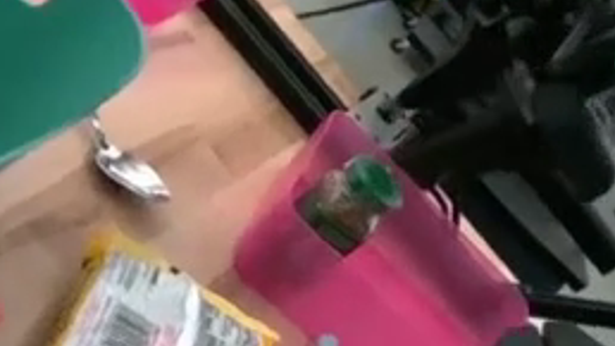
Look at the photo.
(1) Depth reading at point (342, 192)? I need it in cm. Return JSON.
Solution: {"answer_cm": 51.2}
(2) Find the distance between point (301, 68) and point (480, 297). I need it in cm. Return JSON.
Solution: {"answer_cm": 28.7}
(3) point (301, 68) vs point (194, 227), which is further away
Return JSON.
Solution: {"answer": "point (301, 68)"}
(4) Kindly provide the distance between point (270, 25) and point (327, 110). I need it in cm. Return JSON.
Solution: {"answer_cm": 10.2}
(5) Which of these two is further from the camera: point (213, 313), point (270, 25)? Return JSON.
Solution: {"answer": "point (270, 25)"}
(6) I want to know how far point (480, 297) is from the camera. I need it in cm. Return JSON.
Solution: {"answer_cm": 71.1}
(7) depth from camera for point (327, 110)
I need it in cm. Return JSON.
Solution: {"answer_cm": 78.9}
